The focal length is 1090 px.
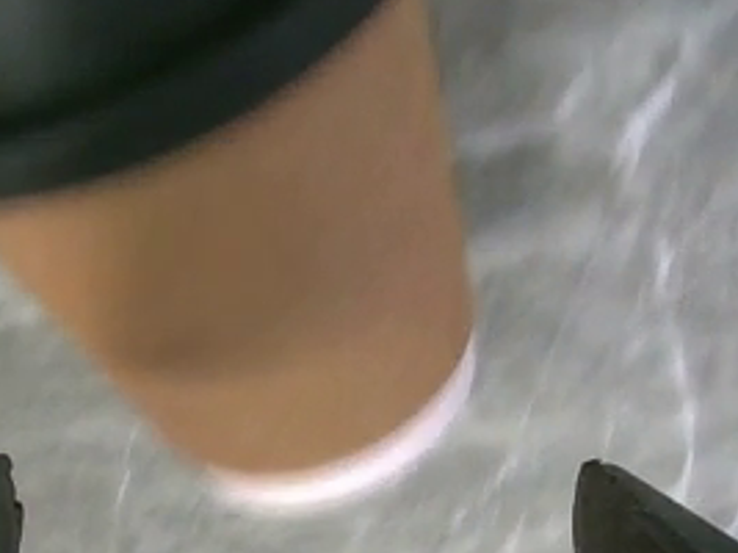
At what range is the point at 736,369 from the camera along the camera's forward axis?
0.26 meters

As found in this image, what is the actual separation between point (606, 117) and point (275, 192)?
0.324 feet

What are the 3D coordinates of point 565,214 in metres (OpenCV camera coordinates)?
(0.042, -0.013, 0.235)

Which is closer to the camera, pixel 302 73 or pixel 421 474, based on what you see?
pixel 302 73

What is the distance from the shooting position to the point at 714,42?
217mm

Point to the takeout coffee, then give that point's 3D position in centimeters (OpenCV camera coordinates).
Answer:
(225, 222), at (-2.0, -0.7, 14.9)

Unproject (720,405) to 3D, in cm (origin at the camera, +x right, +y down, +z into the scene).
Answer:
(8.4, 3.1, 26.2)

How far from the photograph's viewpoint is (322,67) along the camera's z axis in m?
0.14

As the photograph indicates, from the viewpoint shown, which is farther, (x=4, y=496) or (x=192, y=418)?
(x=192, y=418)

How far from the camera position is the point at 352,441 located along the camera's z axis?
0.18 m

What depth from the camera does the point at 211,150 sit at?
5.58 inches

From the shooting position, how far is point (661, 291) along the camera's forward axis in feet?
0.81

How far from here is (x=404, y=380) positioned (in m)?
0.18

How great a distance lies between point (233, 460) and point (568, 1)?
0.11m

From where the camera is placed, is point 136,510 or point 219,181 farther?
point 136,510

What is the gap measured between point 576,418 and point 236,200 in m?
0.14

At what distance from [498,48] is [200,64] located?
9.4 cm

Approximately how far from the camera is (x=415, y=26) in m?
0.16
